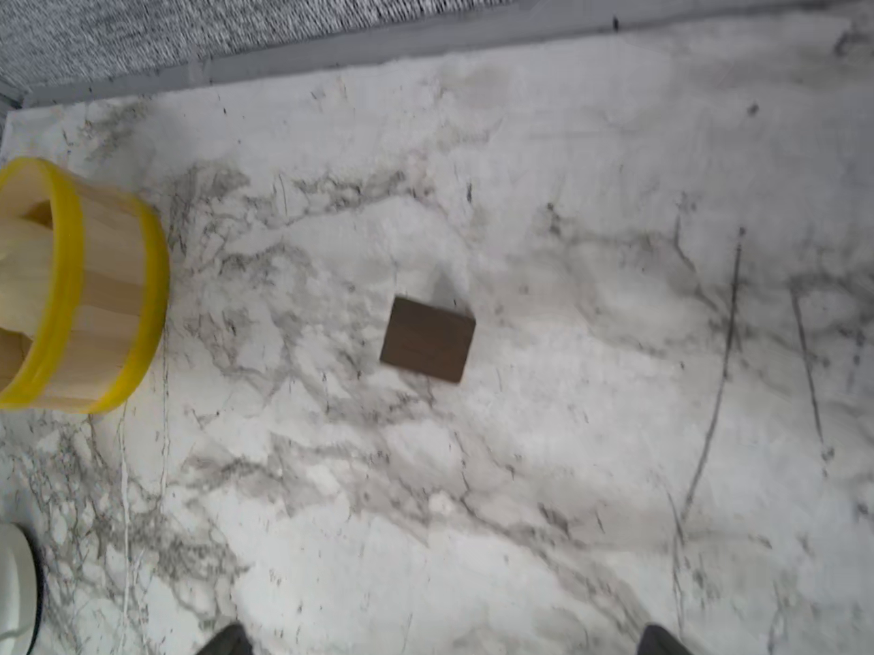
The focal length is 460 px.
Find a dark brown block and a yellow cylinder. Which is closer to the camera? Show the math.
Dark brown block: at (430, 336), depth ≈ 20.2 cm
Yellow cylinder: at (80, 364), depth ≈ 29.8 cm
Depths: 20.2 < 29.8
Closer: dark brown block
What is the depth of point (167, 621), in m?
0.30
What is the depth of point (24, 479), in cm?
40.6
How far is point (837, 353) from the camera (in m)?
0.15
